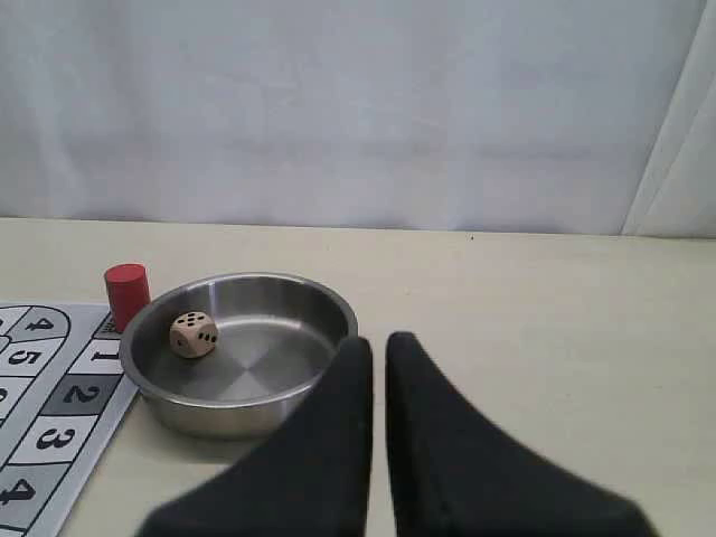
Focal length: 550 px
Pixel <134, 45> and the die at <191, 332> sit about 34.5 cm from each other.
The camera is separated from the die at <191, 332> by 45.3 cm.
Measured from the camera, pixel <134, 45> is 60.7 cm away.
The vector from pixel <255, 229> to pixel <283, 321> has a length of 22.6 cm.
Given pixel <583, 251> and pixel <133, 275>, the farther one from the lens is pixel <583, 251>.
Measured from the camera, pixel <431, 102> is 62.9 cm away.
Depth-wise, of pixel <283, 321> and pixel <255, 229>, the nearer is pixel <283, 321>.
